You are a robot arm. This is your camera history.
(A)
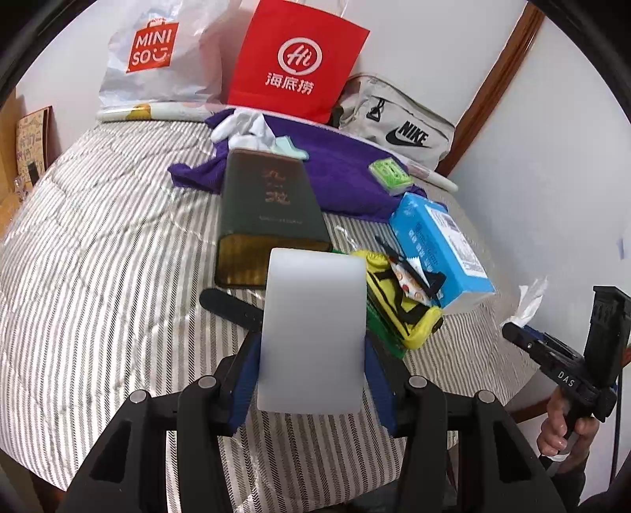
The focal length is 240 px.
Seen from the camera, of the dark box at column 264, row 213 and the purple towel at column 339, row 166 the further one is the purple towel.
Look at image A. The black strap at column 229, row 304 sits eighteen centimetres from the camera.
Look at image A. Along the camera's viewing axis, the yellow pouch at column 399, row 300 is twenty-one centimetres out.
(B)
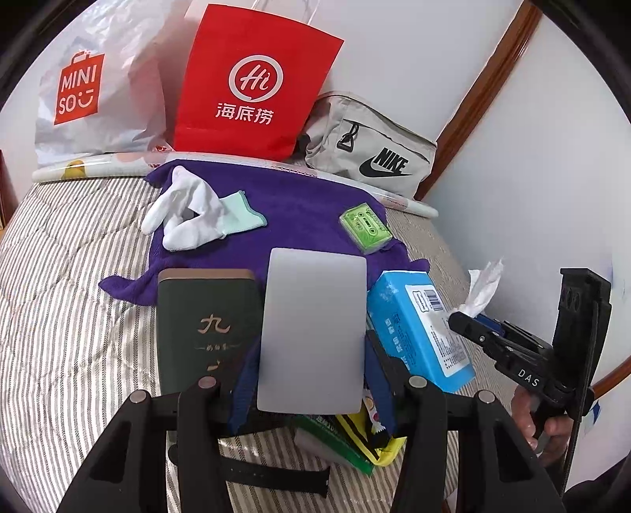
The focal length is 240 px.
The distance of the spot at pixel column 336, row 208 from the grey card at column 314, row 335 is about thirty-three centimetres.
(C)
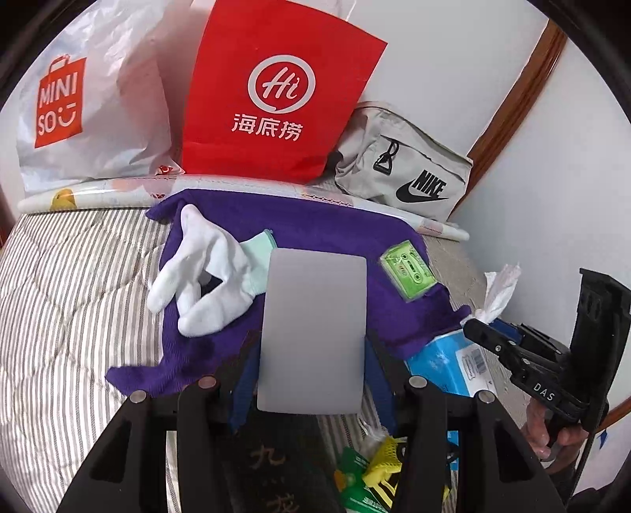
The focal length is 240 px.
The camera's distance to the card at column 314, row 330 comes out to eleven centimetres.
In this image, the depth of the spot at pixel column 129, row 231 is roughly twenty-two centimetres.
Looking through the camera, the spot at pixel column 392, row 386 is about seven centimetres away.
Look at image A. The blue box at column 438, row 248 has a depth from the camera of twenty-five centimetres.
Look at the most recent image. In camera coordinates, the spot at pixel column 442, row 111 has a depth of forty-three centimetres.
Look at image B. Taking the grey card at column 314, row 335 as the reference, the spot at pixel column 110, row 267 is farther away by eight centimetres.
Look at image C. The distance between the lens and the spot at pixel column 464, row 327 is eighteen centimetres.
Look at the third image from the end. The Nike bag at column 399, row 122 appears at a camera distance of forty-six centimetres.
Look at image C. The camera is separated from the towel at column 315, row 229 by thirty-two centimetres.
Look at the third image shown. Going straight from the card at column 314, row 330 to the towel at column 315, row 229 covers twenty-two centimetres.
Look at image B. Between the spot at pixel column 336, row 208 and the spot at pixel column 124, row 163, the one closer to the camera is the spot at pixel column 124, row 163.
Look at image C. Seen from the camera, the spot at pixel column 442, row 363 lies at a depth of twenty-one centimetres.
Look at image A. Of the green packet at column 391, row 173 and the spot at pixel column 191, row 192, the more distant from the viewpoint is the green packet at column 391, row 173.
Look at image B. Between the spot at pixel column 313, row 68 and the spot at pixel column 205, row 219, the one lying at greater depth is the spot at pixel column 313, row 68.
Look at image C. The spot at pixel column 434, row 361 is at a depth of twenty-two centimetres.
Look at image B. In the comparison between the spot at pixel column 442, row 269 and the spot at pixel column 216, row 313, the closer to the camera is the spot at pixel column 216, row 313.
